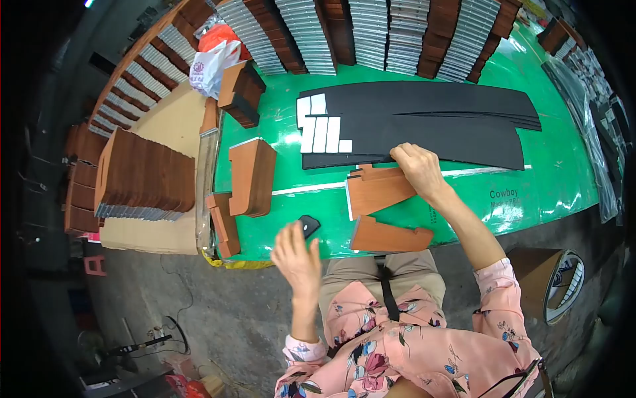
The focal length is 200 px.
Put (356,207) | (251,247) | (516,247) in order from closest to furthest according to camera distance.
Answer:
(356,207), (251,247), (516,247)

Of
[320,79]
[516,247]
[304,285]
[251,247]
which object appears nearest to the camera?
[304,285]

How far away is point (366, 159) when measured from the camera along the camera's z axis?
1.349 ft

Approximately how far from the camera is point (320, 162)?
429 millimetres

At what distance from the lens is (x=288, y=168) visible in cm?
46.2

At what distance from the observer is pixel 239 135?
0.51 metres

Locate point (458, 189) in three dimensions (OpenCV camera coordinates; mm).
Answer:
(289, -24, 382)

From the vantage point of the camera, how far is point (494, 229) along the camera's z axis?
0.35 metres

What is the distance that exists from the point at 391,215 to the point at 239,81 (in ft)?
1.56

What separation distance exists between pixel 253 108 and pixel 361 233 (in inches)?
16.69

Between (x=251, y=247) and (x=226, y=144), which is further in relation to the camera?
(x=226, y=144)

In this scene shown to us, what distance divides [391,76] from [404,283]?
542 mm

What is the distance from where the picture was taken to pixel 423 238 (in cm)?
35.6

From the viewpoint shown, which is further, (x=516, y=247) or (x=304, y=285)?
(x=516, y=247)

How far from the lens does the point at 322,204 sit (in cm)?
43.7

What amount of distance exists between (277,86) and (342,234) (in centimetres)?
45.7

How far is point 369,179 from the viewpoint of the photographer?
38.5cm

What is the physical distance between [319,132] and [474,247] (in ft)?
1.25

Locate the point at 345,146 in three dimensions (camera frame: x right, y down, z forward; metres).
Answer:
(0.037, -0.113, 0.419)

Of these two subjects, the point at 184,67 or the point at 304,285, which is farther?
the point at 184,67

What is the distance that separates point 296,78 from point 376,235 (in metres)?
0.48

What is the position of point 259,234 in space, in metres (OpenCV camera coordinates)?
(-0.160, 0.081, 0.456)

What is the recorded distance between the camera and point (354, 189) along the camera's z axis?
1.253ft
